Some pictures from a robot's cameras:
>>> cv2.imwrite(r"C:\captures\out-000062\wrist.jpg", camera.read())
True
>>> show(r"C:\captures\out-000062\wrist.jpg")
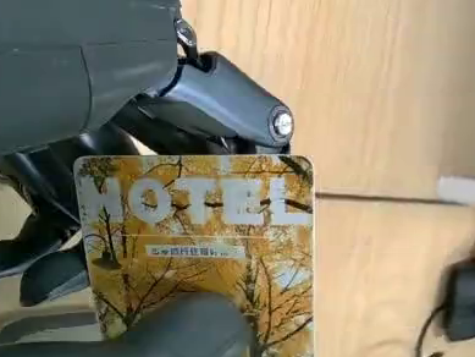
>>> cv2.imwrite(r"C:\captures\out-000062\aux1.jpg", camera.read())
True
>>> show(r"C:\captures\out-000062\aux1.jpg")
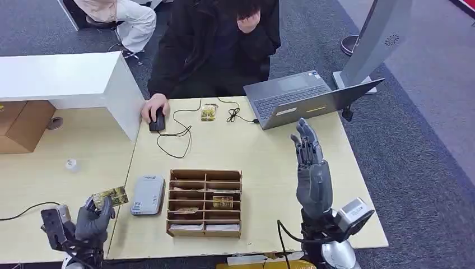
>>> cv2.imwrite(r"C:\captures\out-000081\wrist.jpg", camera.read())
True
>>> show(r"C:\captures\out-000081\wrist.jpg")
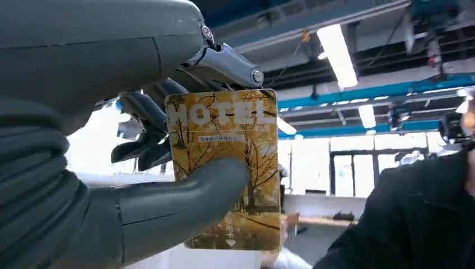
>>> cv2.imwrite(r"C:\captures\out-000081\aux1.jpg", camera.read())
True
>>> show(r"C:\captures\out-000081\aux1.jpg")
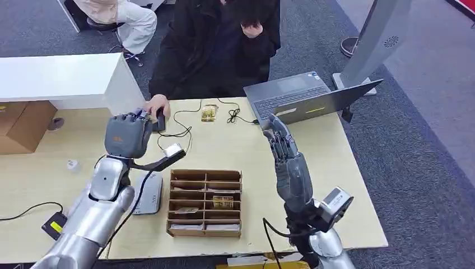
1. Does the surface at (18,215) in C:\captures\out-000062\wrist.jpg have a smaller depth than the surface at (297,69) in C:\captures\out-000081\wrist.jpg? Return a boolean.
True
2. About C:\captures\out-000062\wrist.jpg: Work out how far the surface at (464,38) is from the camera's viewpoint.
About 34 cm
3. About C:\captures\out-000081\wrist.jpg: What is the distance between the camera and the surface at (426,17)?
About 162 cm
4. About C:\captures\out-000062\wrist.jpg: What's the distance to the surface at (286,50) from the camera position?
About 25 cm
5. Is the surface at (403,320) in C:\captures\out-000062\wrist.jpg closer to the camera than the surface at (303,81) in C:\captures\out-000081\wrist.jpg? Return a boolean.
True
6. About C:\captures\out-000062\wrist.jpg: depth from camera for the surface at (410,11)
About 30 cm
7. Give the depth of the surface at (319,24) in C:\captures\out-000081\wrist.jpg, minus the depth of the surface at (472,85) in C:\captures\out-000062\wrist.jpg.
180 cm
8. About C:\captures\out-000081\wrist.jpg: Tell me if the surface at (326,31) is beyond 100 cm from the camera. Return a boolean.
True
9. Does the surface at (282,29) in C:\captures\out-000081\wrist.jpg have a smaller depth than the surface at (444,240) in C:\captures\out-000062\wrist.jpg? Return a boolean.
False
